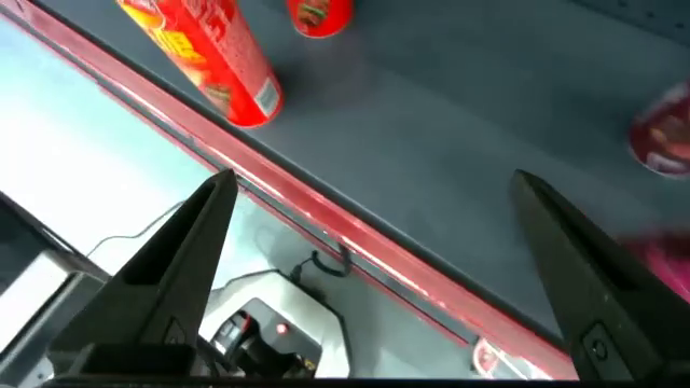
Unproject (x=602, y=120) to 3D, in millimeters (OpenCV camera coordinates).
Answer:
(232, -66, 311)

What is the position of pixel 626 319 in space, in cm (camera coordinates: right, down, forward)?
(5.6, 2.5, 6.9)

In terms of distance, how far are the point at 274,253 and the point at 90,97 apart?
1156 mm

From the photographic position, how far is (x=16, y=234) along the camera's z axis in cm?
44.2

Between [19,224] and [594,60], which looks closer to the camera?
[594,60]

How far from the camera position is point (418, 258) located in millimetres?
301

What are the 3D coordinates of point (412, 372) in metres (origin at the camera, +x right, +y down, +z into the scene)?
(0.226, 0.579, 1.135)

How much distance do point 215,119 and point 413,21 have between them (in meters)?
0.232

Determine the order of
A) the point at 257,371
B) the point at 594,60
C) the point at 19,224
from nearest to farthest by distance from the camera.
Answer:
the point at 594,60
the point at 19,224
the point at 257,371

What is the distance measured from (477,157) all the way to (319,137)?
0.147 m

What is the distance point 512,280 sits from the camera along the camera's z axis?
0.923 ft

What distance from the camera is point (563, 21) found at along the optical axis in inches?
13.66

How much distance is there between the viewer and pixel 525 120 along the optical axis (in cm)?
32.0

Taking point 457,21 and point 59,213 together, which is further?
point 59,213

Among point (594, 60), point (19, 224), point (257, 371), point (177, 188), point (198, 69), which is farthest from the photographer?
point (177, 188)

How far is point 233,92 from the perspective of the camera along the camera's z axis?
0.934ft

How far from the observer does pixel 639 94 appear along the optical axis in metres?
0.315

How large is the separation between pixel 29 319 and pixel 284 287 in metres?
0.683

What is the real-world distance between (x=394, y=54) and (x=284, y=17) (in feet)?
0.438

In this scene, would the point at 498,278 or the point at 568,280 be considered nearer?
the point at 568,280

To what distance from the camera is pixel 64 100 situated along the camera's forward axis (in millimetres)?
1627

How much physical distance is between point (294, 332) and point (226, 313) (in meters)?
0.223

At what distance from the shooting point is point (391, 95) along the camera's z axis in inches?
13.52
